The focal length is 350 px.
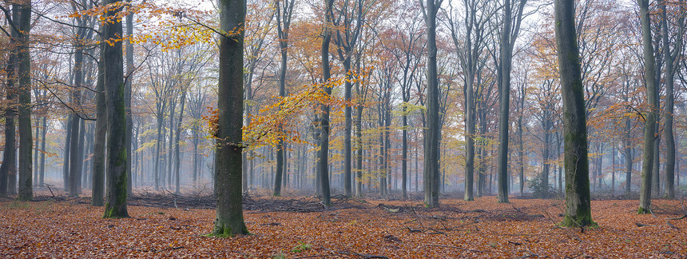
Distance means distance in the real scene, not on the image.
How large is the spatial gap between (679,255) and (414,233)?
163 inches

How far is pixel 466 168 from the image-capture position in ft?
60.1

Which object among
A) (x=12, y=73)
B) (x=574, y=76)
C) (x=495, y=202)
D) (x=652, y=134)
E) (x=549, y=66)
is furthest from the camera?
(x=549, y=66)

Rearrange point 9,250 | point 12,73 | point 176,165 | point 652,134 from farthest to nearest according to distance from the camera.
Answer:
point 176,165 → point 12,73 → point 652,134 → point 9,250

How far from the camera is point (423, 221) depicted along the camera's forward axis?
30.1 ft

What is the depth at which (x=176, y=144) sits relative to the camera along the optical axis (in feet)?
83.0

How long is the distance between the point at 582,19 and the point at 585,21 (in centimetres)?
183

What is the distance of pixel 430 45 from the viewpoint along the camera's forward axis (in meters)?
12.9

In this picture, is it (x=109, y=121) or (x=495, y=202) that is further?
(x=495, y=202)

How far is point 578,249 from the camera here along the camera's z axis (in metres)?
5.68

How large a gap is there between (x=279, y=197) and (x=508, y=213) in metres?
9.79

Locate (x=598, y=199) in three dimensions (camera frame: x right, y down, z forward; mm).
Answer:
(12955, 3548, 17656)

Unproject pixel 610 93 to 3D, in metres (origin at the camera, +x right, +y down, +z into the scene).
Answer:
(20.60, -2.80, 26.81)

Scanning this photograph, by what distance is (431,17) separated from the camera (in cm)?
1289

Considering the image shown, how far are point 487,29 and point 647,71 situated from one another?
10.5 m

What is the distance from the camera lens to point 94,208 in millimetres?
10055

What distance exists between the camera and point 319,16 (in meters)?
14.3

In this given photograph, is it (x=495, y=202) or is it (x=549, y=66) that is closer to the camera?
(x=495, y=202)

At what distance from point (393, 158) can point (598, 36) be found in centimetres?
1354

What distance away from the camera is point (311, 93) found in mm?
6391

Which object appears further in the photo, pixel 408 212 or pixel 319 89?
pixel 408 212

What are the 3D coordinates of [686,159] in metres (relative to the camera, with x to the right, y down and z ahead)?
(45.62, 3.98, 46.25)

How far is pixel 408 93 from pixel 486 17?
6.60 meters
